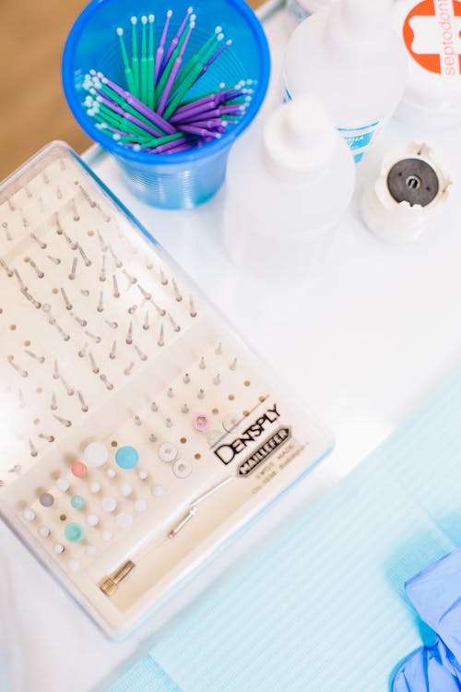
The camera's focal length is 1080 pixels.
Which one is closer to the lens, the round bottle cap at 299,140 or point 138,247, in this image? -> The round bottle cap at 299,140
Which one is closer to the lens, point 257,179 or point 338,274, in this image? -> Point 257,179
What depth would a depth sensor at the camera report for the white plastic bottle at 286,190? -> Approximately 39.2 cm
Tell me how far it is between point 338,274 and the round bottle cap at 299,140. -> Approximately 10.4 cm
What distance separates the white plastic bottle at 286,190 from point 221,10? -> Approximately 8.3 cm
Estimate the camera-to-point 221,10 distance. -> Approximately 42.1 cm
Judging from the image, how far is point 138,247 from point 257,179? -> Approximately 6.8 cm
